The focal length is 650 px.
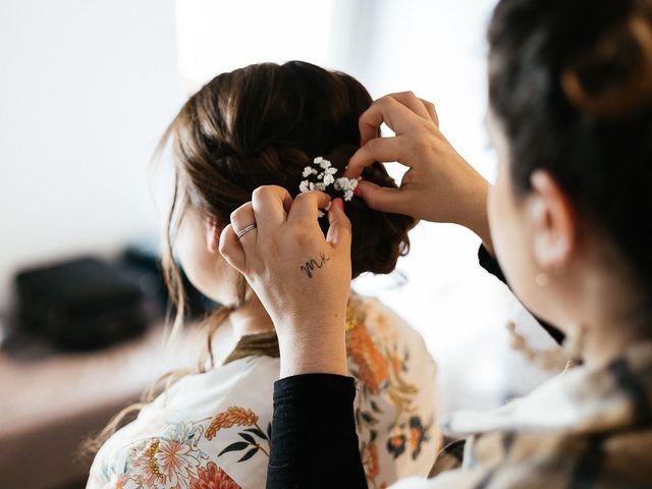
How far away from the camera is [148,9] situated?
2.14m

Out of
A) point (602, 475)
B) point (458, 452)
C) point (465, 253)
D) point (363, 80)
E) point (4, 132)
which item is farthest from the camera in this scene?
point (363, 80)

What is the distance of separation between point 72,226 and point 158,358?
23.2 inches

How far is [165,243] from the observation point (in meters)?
1.16

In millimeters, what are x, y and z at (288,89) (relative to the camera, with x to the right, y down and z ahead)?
(-52, -216, 900)

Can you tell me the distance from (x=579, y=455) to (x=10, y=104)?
1955 millimetres

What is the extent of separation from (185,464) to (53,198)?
5.15ft

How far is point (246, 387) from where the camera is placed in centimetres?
85

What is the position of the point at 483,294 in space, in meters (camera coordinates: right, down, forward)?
(0.58, 0.19, 2.40)

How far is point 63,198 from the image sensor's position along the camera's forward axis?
214 cm

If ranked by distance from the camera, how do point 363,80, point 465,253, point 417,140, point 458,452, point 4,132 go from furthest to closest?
point 363,80 → point 465,253 → point 4,132 → point 417,140 → point 458,452

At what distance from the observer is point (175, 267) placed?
3.70 ft

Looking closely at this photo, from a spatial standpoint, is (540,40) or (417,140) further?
(417,140)

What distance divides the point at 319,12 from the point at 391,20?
0.30 meters

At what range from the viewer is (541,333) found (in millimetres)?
2066

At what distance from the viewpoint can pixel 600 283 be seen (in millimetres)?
473

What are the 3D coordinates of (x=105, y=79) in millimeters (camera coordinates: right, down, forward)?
(-721, -538, 2119)

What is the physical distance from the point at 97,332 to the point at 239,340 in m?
1.13

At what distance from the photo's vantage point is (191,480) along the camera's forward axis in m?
0.78

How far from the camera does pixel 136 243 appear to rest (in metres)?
2.28

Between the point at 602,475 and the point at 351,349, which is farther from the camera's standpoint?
the point at 351,349

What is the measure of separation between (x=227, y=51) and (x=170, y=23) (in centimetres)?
30

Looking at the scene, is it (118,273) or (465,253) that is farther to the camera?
(465,253)
